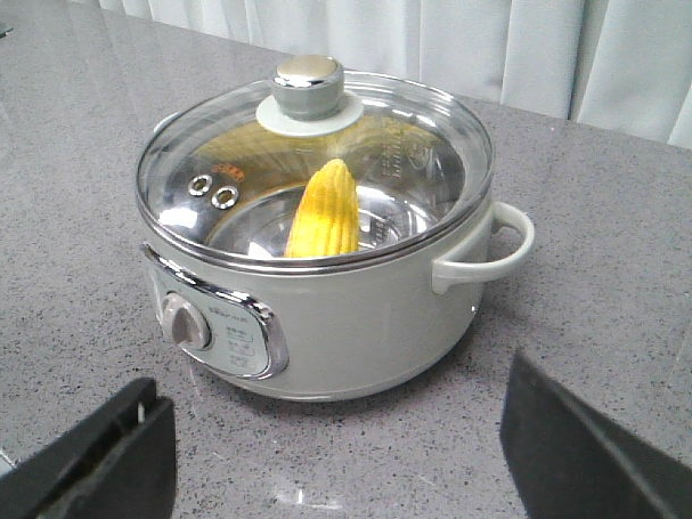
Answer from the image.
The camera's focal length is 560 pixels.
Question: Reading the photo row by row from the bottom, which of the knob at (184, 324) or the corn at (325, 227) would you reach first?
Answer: the knob

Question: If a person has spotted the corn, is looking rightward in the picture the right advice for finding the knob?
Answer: no

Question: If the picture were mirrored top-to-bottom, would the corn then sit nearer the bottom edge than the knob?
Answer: yes

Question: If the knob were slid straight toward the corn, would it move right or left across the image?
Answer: right

